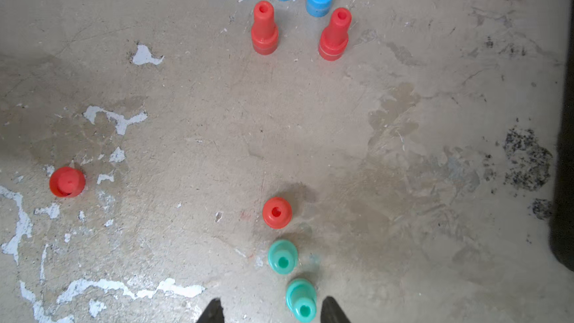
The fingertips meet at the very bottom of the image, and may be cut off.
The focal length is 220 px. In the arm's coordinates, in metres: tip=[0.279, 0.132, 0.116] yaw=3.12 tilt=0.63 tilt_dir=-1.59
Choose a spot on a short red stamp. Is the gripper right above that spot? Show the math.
Short red stamp: pixel (276, 211)
Where the gripper would land: (272, 273)
Gap right in the picture ~ 0.003 m
Gap up in the picture ~ 0.043 m
Picture right, in the arm's axes = (cos(yaw), sin(yaw)) = (cos(3.12), sin(3.12)) = (-1.000, 0.022)
Picture up, in the arm's axes = (-sin(yaw), cos(yaw)) = (-0.022, -1.000)
Move = gap right * picture right + gap up * picture up = 0.003 * (-1.000, 0.022) + 0.043 * (-0.022, -1.000) = (-0.004, -0.043) m
Goal = tip + move = (0.279, 0.132) + (-0.004, -0.043) = (0.275, 0.089) m
Distance to move = sqrt((-0.004)**2 + (-0.043)**2) = 0.043 m
Lined up (within 0.02 m)? 0.043 >= 0.02, so no
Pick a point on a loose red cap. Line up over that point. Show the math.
Loose red cap: pixel (67, 182)
Where the gripper would land: (272, 273)
Gap right in the picture ~ -0.191 m
Gap up in the picture ~ 0.068 m
Picture right, in the arm's axes = (cos(yaw), sin(yaw)) = (cos(3.12), sin(3.12)) = (-1.000, 0.022)
Picture up, in the arm's axes = (-sin(yaw), cos(yaw)) = (-0.022, -1.000)
Move = gap right * picture right + gap up * picture up = -0.191 * (-1.000, 0.022) + 0.068 * (-0.022, -1.000) = (0.190, -0.072) m
Goal = tip + move = (0.279, 0.132) + (0.190, -0.072) = (0.469, 0.060) m
Distance to move = sqrt(0.190**2 + (-0.072)**2) = 0.203 m
Lined up before the move (within 0.02 m)? 0.203 >= 0.02, so no
